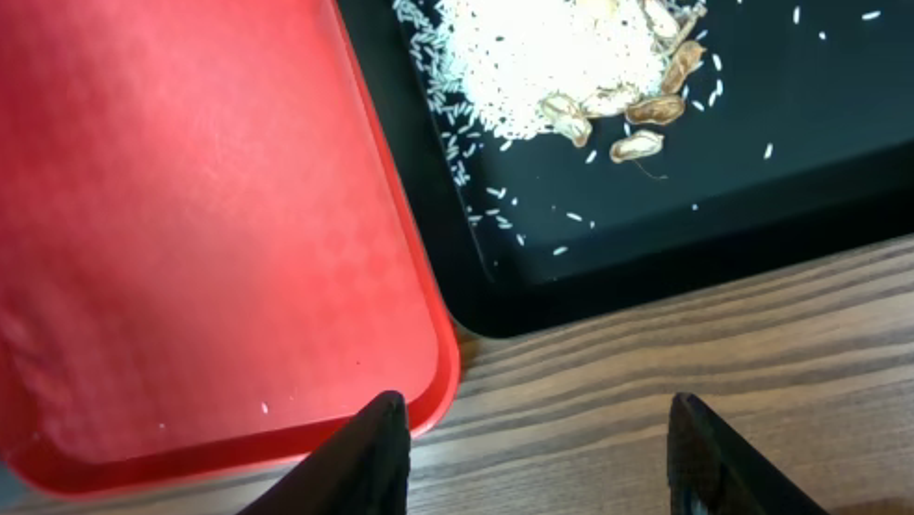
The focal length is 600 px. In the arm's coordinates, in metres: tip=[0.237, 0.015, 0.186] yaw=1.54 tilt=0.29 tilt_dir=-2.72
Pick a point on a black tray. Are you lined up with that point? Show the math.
Black tray: pixel (887, 106)
Where the gripper would land: (592, 206)
Offset right in the picture ≈ 0.126 m
Offset up in the picture ≈ 0.049 m
Picture right, in the arm's axes = (cos(yaw), sin(yaw)) = (cos(1.54), sin(1.54)) = (0.031, 1.000)
Picture up, in the arm's axes = (-sin(yaw), cos(yaw)) = (-1.000, 0.031)
Move = offset right × picture right + offset up × picture up = 0.126 × (0.031, 1.000) + 0.049 × (-1.000, 0.031) = (-0.045, 0.128) m
New position = tip + move = (0.237, 0.015) + (-0.045, 0.128) = (0.192, 0.143) m
Length of the move = √((-0.045)² + 0.128²) = 0.136 m
Lined up (within 0.02 m)? 0.136 ≥ 0.02, so no
